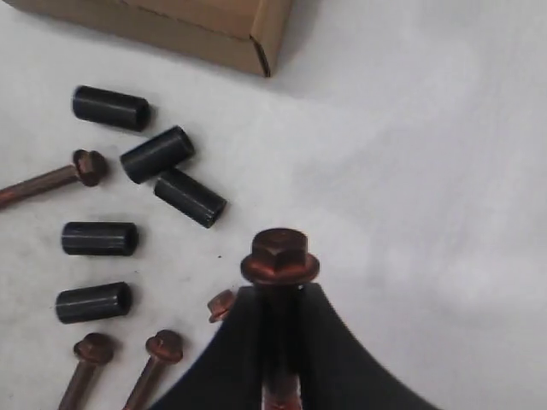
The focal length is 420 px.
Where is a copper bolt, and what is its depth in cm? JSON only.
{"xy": [220, 303], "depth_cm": 18.6}
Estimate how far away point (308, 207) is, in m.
0.18
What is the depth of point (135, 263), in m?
0.19
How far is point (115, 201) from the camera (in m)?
0.18
